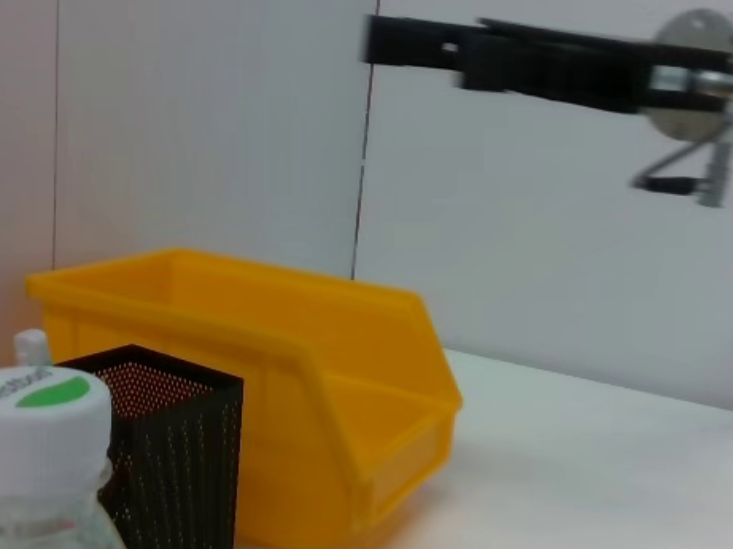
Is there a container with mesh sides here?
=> Yes, a black mesh holder stands near the lower left.
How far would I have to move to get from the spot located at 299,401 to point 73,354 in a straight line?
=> Around 14.4 cm.
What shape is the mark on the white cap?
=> The green mark is a rounded, leaf-like oval.
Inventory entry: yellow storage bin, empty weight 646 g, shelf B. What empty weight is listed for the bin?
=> 646 g
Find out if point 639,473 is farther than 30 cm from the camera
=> Yes.
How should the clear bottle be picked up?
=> Grip it gently around its sides and keep it upright, without squeezing hard.
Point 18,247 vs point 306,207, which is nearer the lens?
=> Point 18,247.
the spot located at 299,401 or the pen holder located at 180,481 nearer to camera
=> The pen holder.
